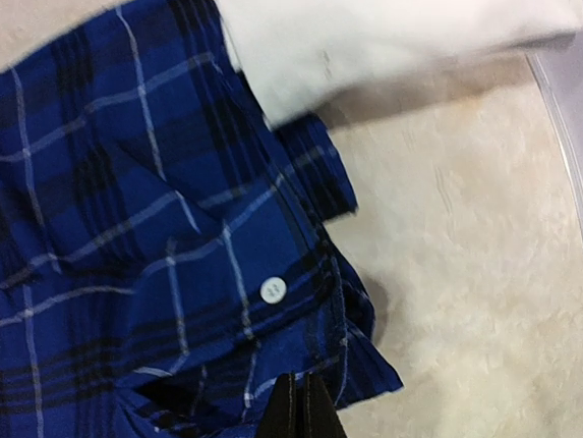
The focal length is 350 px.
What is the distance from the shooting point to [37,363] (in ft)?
0.667

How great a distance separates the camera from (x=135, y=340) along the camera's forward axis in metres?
0.211

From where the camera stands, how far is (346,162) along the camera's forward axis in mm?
240

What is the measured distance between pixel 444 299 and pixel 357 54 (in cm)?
17.3

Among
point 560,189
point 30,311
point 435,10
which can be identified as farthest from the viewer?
point 560,189

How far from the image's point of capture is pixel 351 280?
21.6 cm

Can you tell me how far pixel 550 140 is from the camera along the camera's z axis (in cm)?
24.3

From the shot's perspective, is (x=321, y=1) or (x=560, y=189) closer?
(x=321, y=1)

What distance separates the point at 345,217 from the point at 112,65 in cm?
22.9

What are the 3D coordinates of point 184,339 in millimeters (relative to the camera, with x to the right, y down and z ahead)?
(-69, 78, 209)

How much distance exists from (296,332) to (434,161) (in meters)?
0.156

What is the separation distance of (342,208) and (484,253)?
11.5cm

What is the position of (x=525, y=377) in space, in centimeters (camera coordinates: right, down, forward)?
(18.9, 13.0, 21.7)

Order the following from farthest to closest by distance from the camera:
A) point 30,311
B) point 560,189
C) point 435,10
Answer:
point 560,189
point 30,311
point 435,10

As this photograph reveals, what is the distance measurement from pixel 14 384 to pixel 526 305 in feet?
1.361

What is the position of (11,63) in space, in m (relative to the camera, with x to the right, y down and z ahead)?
(-0.293, -0.159, 0.254)

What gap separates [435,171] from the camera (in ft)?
0.784

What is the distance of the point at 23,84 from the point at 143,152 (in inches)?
6.58

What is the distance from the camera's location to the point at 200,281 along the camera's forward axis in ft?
0.714

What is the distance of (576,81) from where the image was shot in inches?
9.28

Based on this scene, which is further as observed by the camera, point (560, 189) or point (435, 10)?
point (560, 189)

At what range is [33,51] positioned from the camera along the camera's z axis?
0.251 metres

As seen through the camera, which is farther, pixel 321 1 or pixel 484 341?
pixel 484 341
